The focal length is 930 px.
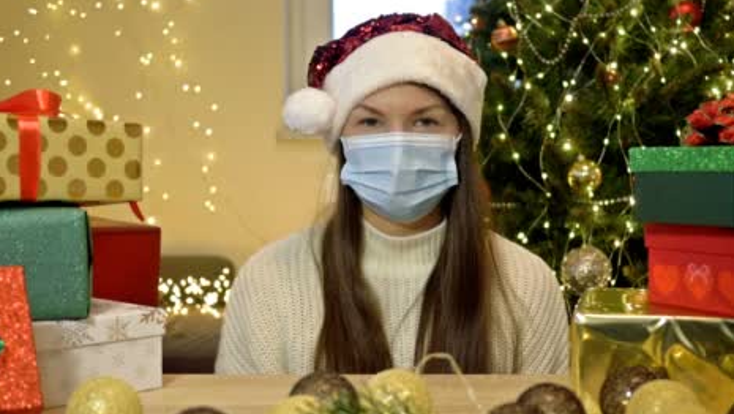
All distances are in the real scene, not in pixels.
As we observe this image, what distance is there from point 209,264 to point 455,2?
1429 mm

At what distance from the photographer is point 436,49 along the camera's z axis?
1.73 m

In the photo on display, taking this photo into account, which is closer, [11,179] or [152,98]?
[11,179]

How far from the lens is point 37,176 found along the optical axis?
1067 mm

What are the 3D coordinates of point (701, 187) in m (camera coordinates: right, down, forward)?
(0.32, -0.02, 0.89)

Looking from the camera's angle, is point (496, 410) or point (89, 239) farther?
point (89, 239)

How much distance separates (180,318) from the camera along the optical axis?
2908 mm

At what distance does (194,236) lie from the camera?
3.64 metres

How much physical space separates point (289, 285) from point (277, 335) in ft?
0.33

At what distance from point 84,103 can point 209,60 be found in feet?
1.63

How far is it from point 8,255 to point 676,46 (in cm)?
215

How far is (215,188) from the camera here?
364 centimetres

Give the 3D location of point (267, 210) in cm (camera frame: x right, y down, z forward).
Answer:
(-39, 2, 365)

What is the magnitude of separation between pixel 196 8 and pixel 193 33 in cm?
10

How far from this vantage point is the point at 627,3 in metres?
2.71

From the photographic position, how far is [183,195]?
3626mm

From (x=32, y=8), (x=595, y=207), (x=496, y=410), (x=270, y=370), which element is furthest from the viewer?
(x=32, y=8)

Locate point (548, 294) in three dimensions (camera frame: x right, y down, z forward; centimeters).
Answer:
(36, 17, 184)

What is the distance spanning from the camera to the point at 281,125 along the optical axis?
362 cm

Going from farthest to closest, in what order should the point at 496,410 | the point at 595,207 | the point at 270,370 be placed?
the point at 595,207
the point at 270,370
the point at 496,410

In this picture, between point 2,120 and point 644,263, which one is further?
point 644,263

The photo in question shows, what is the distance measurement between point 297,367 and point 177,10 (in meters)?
2.19

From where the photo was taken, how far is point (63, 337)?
1.00 m
